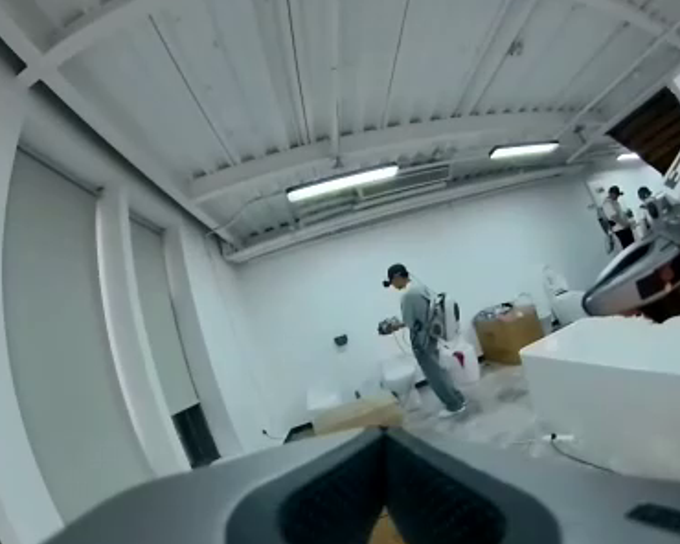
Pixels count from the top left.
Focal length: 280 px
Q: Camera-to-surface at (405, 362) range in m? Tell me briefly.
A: The surface at (405, 362) sits 3.20 meters from the camera.
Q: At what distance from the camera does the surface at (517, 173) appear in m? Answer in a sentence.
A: From where the picture was taken, the surface at (517, 173) is about 3.73 meters away.
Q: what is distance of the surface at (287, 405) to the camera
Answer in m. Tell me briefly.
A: The depth at the surface at (287, 405) is 3.39 meters.
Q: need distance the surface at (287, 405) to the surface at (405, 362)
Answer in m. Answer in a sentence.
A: The actual distance between the surface at (287, 405) and the surface at (405, 362) is close to 1.62 meters.
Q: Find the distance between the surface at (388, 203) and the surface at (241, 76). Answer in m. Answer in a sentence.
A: A string stretched from the surface at (388, 203) to the surface at (241, 76) would measure 2.33 meters.
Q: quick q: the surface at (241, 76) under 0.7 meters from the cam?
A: No
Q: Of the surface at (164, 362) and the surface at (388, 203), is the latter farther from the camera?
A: Yes
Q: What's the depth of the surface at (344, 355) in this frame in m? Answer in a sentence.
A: From where the picture was taken, the surface at (344, 355) is about 3.56 meters away.
